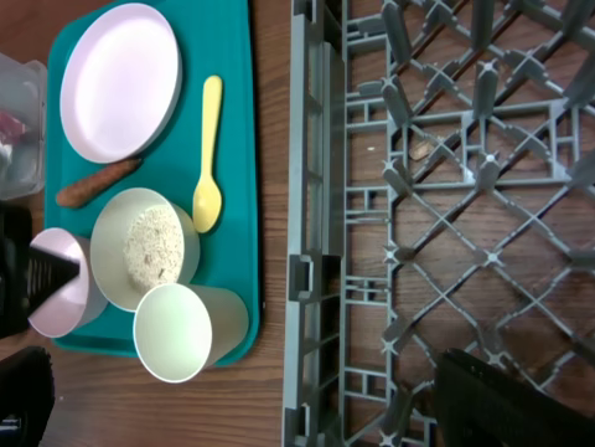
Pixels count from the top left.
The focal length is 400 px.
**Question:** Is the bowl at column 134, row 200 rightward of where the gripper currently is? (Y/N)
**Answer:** N.

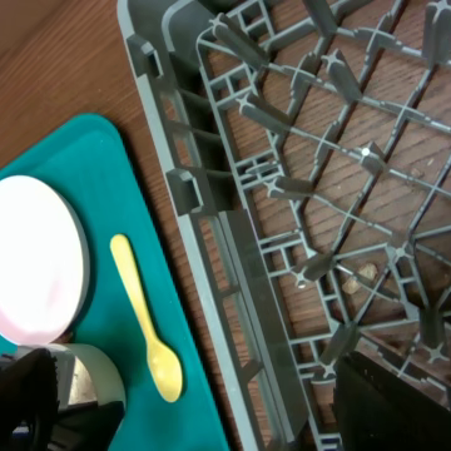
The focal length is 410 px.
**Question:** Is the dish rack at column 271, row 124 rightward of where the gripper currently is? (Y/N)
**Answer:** Y.

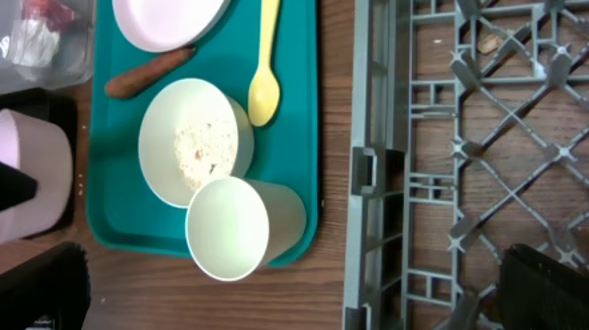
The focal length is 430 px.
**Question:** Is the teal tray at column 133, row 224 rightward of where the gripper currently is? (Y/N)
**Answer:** N.

